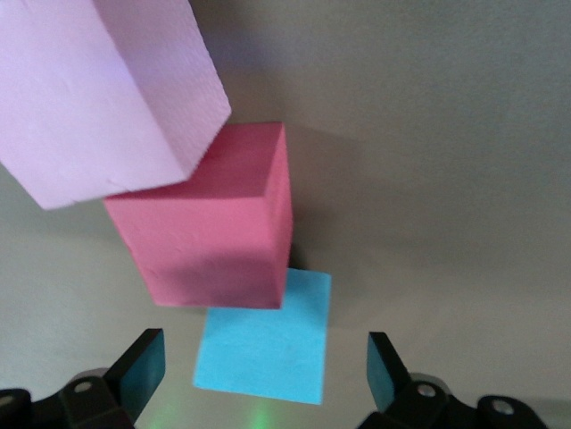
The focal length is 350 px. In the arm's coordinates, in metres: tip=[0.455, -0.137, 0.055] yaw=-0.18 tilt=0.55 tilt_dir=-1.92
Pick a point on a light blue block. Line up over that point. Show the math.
Light blue block: pixel (266, 343)
Going straight down, the gripper lands at: (266, 349)
Offset right in the image ≈ 0.000 m
Offset up in the image ≈ 0.001 m
Image right, in the arm's axes = (cos(yaw), sin(yaw)) = (cos(-0.18), sin(-0.18)) = (0.984, -0.179)
Image up, in the arm's axes = (-sin(yaw), cos(yaw)) = (0.179, 0.984)
Move = offset right × image right + offset up × image up = 0.000 × (0.984, -0.179) + 0.001 × (0.179, 0.984) = (0.000, 0.001) m
Goal = tip + move = (0.455, -0.137) + (0.000, 0.001) = (0.455, -0.136) m
Distance to move = √(0.000² + 0.001²) = 0.001 m
Already lined up (within 0.02 m)? 0.001 < 0.02, so yes
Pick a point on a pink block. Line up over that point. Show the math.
Pink block: pixel (99, 89)
Going straight down, the gripper lands at: (266, 349)
Offset right in the image ≈ -0.040 m
Offset up in the image ≈ 0.121 m
Image right, in the arm's axes = (cos(yaw), sin(yaw)) = (cos(-0.18), sin(-0.18)) = (0.984, -0.179)
Image up, in the arm's axes = (-sin(yaw), cos(yaw)) = (0.179, 0.984)
Move = offset right × image right + offset up × image up = -0.040 × (0.984, -0.179) + 0.121 × (0.179, 0.984) = (-0.018, 0.126) m
Goal = tip + move = (0.455, -0.137) + (-0.018, 0.126) = (0.437, -0.011) m
Distance to move = √((-0.018)² + 0.126²) = 0.127 m
Already lined up (within 0.02 m)? 0.127 ≥ 0.02, so no
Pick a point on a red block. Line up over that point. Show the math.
Red block: pixel (210, 228)
Going straight down, the gripper lands at: (266, 349)
Offset right in the image ≈ -0.016 m
Offset up in the image ≈ 0.072 m
Image right, in the arm's axes = (cos(yaw), sin(yaw)) = (cos(-0.18), sin(-0.18)) = (0.984, -0.179)
Image up, in the arm's axes = (-sin(yaw), cos(yaw)) = (0.179, 0.984)
Move = offset right × image right + offset up × image up = -0.016 × (0.984, -0.179) + 0.072 × (0.179, 0.984) = (-0.003, 0.074) m
Goal = tip + move = (0.455, -0.137) + (-0.003, 0.074) = (0.452, -0.063) m
Distance to move = √((-0.003)² + 0.074²) = 0.074 m
Already lined up (within 0.02 m)? 0.074 ≥ 0.02, so no
